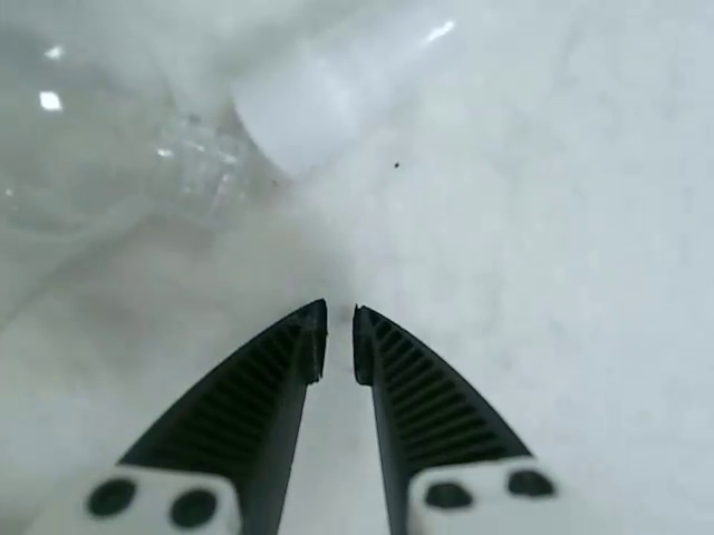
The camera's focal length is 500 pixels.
> Which one is closer up, the spot at <523, 501> or the spot at <251, 36>?
the spot at <523, 501>
> Say how far the spot at <251, 36> is from the spot at <598, 366>.
about 12 centimetres
> What's the z-distance of the spot at <598, 366> from the camera?
about 14 centimetres
> Is the spot at <231, 388> located more distant from the camera compared to the spot at <228, 266>? (yes/no)
no
> the depth at the spot at <98, 299>?
about 13 centimetres
> What depth would a depth sensor at the camera report for the spot at <599, 347>?
about 14 centimetres
